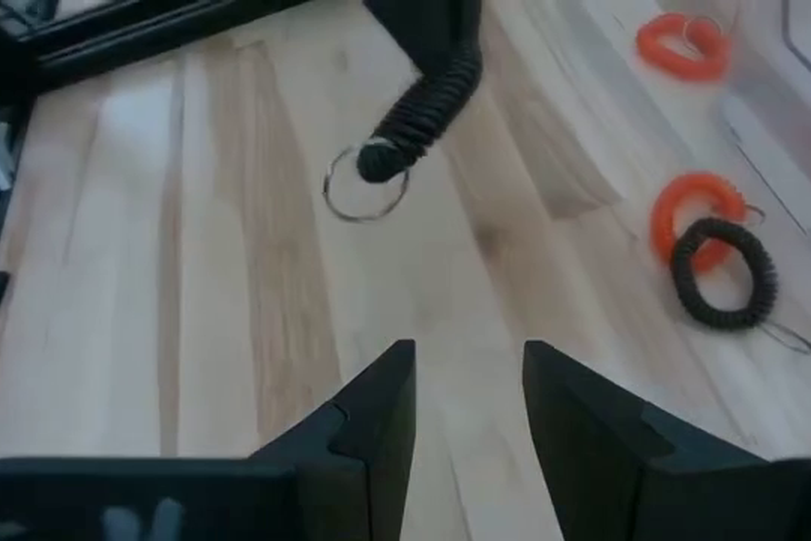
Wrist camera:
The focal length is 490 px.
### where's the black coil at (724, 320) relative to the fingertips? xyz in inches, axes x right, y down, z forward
(4.9, 0.1, 4.3)

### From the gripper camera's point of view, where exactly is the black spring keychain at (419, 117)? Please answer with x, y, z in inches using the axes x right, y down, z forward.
(0.0, -1.7, 5.4)

